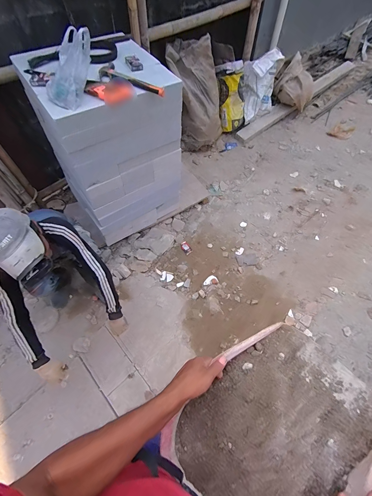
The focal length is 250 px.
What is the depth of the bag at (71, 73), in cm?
97.4
